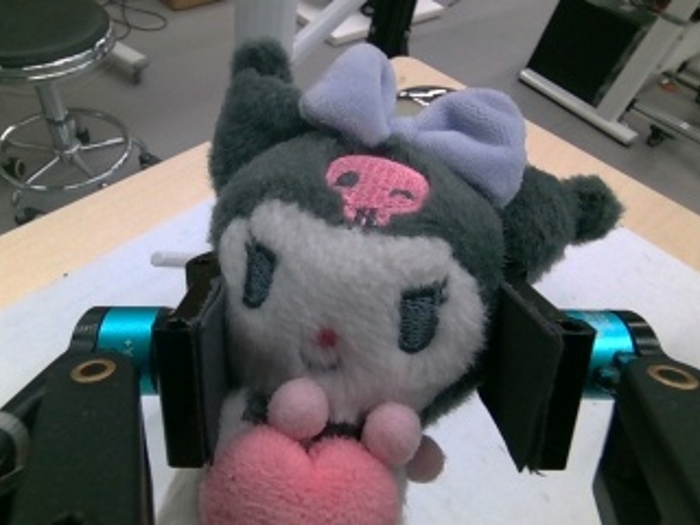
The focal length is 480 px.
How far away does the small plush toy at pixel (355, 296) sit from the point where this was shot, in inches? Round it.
~3 in

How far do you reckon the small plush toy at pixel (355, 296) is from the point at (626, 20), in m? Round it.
~2.03 m

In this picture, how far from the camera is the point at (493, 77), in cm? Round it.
~196 cm

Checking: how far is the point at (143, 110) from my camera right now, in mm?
~1425 mm

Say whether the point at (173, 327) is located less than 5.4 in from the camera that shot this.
yes

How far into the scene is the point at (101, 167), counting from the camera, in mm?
~1165 mm

